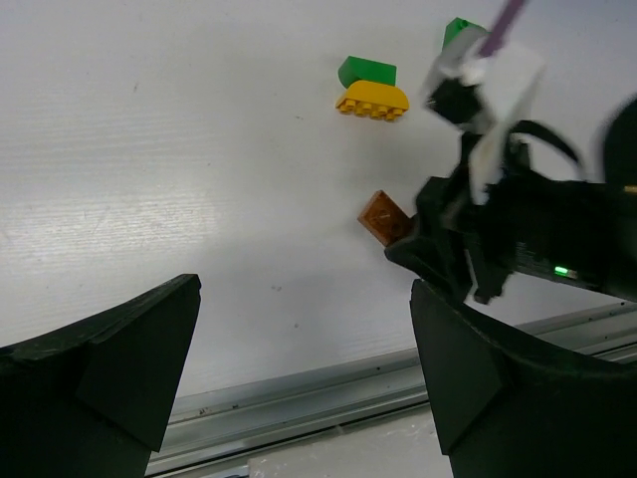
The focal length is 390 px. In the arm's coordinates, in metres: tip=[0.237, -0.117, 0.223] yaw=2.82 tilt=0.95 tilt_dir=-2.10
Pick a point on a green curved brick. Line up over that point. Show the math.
Green curved brick: at (356, 69)
Where the gripper would land: (246, 269)
Gap right in the picture ~ 0.091 m
Gap up in the picture ~ 0.180 m
Picture right, in the arm's axes = (cos(yaw), sin(yaw)) = (cos(2.82), sin(2.82)) = (-0.949, 0.316)
Picture up, in the arm's axes = (-sin(yaw), cos(yaw)) = (-0.316, -0.949)
Move = gap right * picture right + gap up * picture up = 0.091 * (-0.949, 0.316) + 0.180 * (-0.316, -0.949) = (-0.143, -0.142) m
Goal = tip + move = (0.237, -0.117) + (-0.143, -0.142) = (0.094, -0.259) m
Distance to move = sqrt((-0.143)**2 + (-0.142)**2) = 0.202 m
Lined up to begin with (within 0.02 m)? 0.202 >= 0.02, so no
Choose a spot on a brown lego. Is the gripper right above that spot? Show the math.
Brown lego: at (381, 216)
Where the gripper would land: (246, 269)
Gap right in the picture ~ 0.104 m
Gap up in the picture ~ 0.045 m
Picture right, in the arm's axes = (cos(yaw), sin(yaw)) = (cos(2.82), sin(2.82)) = (-0.949, 0.316)
Picture up, in the arm's axes = (-sin(yaw), cos(yaw)) = (-0.316, -0.949)
Move = gap right * picture right + gap up * picture up = 0.104 * (-0.949, 0.316) + 0.045 * (-0.316, -0.949) = (-0.113, -0.010) m
Goal = tip + move = (0.237, -0.117) + (-0.113, -0.010) = (0.124, -0.127) m
Distance to move = sqrt((-0.113)**2 + (-0.010)**2) = 0.113 m
Lined up (within 0.02 m)? 0.113 >= 0.02, so no
